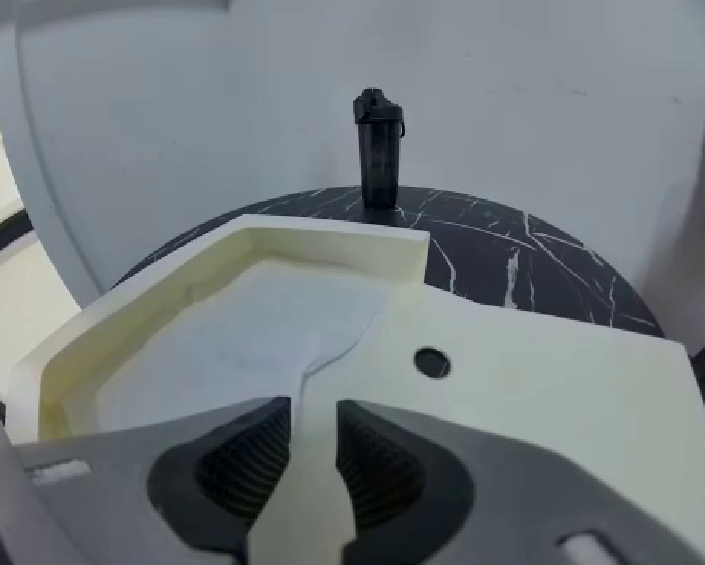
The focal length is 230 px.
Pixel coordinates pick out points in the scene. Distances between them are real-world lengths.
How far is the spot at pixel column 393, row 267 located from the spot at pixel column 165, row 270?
22.2 cm.

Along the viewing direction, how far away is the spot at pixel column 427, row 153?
66.5 cm.

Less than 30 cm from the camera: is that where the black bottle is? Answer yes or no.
No.

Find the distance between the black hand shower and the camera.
No black hand shower visible.

